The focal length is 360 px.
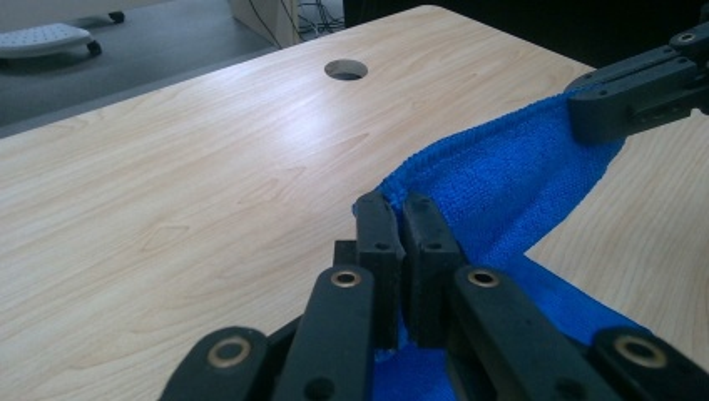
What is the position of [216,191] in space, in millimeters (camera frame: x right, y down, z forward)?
(-106, -7, 276)

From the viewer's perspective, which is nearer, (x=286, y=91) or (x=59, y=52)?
(x=286, y=91)

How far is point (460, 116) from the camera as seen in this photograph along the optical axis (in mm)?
360

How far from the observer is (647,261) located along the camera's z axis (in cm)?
25.0

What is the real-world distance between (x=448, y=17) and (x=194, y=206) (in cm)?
46.1

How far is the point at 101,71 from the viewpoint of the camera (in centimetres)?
147.8

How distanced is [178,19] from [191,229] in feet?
6.631

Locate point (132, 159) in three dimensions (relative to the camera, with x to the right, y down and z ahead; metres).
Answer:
(-0.182, -0.034, 0.295)

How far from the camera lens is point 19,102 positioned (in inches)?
51.57

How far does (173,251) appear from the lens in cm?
23.8

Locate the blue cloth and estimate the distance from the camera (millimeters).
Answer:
(510,176), 127 millimeters

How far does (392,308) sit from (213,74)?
38.7cm

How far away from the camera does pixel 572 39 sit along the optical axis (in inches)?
33.62

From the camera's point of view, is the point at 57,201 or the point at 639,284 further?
the point at 57,201

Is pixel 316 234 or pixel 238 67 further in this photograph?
pixel 238 67

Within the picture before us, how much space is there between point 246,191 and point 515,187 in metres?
0.203

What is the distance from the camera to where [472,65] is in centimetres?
43.4

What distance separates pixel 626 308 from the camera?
225 millimetres
